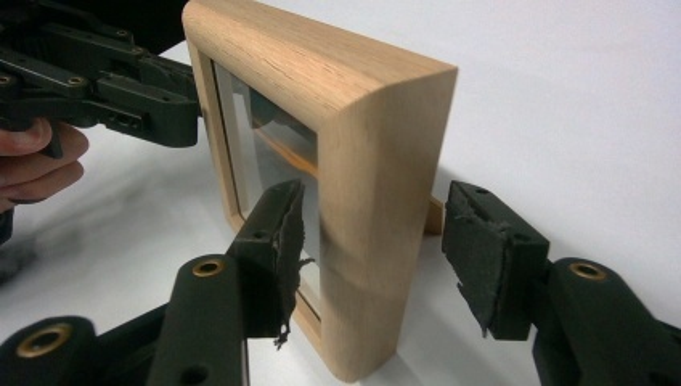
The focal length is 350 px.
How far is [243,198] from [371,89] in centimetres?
13.1

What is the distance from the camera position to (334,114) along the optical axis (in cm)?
7.6

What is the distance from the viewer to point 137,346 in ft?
0.204

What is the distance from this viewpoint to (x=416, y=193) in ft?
0.308

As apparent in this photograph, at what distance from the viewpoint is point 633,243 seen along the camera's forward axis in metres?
0.146

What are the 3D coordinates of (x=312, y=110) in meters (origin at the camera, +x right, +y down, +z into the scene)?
(-0.006, -0.019, 0.082)

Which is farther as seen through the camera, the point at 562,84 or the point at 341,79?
the point at 562,84

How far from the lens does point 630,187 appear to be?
0.162m

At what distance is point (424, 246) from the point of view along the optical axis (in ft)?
0.568

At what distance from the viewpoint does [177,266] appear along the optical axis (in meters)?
0.213

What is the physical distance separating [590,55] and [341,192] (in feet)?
0.758

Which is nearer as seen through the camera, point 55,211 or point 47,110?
point 47,110

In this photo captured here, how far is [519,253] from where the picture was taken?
0.221 ft

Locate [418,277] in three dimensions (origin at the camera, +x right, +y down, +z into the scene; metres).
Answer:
(0.037, 0.040, 0.164)

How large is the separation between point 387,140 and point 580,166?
0.149 m

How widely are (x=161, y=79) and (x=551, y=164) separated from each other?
206 mm

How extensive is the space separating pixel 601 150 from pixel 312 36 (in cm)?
17.0

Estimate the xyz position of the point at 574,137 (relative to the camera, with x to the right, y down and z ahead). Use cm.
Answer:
(12.7, -3.0, 18.8)

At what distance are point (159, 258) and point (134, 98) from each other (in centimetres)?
11.5

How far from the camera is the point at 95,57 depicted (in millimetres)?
180

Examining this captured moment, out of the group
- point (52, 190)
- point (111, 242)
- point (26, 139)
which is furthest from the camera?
point (111, 242)

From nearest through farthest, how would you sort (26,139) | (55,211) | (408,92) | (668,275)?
(408,92) < (668,275) < (26,139) < (55,211)

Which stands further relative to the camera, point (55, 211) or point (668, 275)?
point (55, 211)
